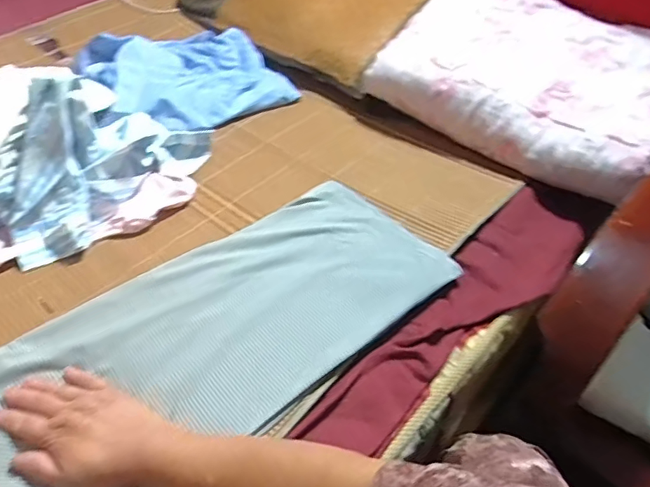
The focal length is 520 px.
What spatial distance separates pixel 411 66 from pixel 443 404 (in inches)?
20.71

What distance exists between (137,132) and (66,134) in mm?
106

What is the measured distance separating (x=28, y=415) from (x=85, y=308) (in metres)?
0.143

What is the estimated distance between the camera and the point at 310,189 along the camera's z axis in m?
0.757

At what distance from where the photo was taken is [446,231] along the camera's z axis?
0.679 meters

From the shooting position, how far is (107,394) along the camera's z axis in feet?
1.653

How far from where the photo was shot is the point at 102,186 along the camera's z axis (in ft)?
2.253

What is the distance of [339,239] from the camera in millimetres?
693

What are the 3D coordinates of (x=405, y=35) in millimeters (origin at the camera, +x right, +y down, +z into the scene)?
(132, -344, 873)

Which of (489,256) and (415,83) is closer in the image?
(489,256)

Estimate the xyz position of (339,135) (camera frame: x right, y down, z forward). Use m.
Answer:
(0.023, -0.176, 0.855)

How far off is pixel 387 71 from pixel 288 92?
0.627 feet

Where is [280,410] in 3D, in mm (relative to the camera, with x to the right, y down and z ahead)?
(-45, 166, 515)

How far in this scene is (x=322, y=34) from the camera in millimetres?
972

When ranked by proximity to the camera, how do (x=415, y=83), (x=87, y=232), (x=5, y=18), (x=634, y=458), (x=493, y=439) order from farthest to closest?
(x=5, y=18) → (x=415, y=83) → (x=87, y=232) → (x=634, y=458) → (x=493, y=439)

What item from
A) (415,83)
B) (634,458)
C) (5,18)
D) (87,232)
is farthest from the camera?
(5,18)

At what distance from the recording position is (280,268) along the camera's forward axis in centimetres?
66.1

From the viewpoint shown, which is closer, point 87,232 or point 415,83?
point 87,232

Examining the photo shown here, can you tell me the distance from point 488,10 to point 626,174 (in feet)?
1.258

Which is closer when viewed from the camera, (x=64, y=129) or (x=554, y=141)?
(x=64, y=129)

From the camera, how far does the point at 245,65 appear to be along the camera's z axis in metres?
1.015

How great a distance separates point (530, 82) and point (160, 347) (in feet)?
2.178

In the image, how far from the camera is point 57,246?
2.207 ft
